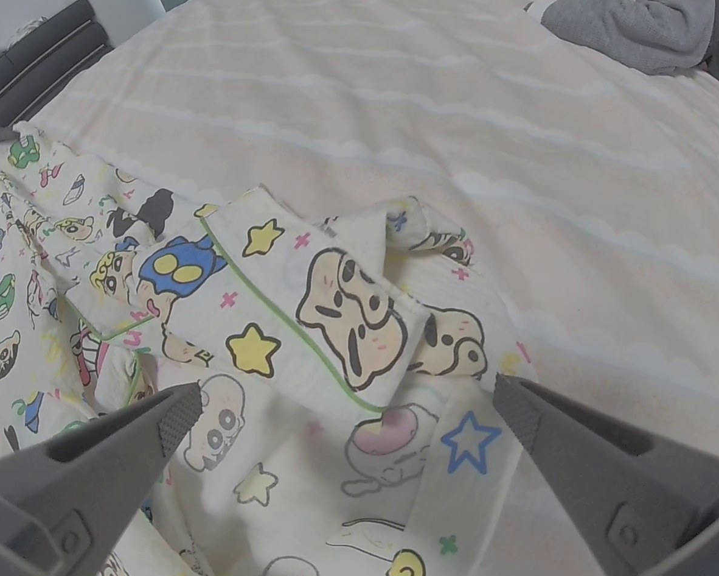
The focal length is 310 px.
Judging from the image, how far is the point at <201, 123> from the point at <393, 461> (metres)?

0.307 meters

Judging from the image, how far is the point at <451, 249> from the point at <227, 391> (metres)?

0.135 meters

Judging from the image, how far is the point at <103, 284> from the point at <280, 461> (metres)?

0.141 meters

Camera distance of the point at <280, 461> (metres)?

0.137 meters

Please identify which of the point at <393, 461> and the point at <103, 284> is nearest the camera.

the point at <393, 461>

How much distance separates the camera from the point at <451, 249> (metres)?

0.157 meters

